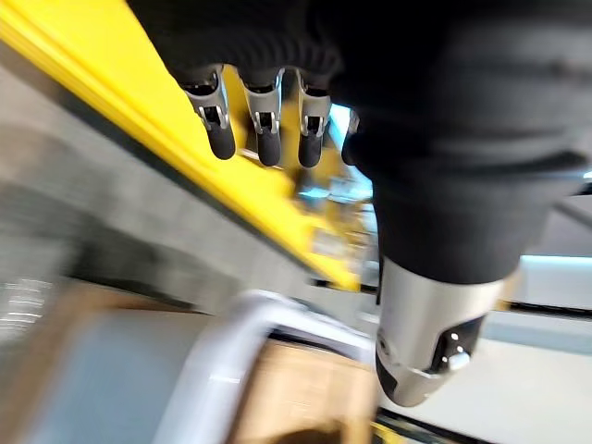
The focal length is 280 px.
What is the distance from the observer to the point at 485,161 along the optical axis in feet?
0.192

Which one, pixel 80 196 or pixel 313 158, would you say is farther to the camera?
pixel 80 196

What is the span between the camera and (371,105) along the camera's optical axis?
0.062 meters

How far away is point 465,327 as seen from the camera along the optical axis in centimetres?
9.4

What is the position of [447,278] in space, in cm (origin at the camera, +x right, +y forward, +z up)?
(4.1, 8.1, -1.4)

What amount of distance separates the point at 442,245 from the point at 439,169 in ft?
0.074

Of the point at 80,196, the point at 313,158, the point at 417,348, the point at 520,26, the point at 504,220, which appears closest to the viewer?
the point at 520,26

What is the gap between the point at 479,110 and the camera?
5.2 centimetres

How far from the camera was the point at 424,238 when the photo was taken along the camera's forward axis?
76 mm

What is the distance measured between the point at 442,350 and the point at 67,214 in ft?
1.770

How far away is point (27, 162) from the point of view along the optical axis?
394 mm

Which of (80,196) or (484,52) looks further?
(80,196)

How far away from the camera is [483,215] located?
6.6 cm

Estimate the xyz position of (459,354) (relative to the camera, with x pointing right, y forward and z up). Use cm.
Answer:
(5.7, 10.2, -4.6)

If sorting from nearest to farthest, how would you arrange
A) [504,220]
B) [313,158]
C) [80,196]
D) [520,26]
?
[520,26] < [504,220] < [313,158] < [80,196]

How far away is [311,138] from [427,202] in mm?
89

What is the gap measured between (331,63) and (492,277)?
71mm

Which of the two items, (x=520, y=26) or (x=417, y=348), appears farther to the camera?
(x=417, y=348)

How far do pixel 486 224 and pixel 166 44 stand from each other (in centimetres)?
9.8

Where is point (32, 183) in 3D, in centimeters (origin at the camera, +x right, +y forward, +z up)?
(-38.9, 39.9, 6.6)

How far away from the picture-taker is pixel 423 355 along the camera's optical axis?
0.108 meters

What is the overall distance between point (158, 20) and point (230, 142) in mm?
85

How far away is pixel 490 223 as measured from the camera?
0.067 meters
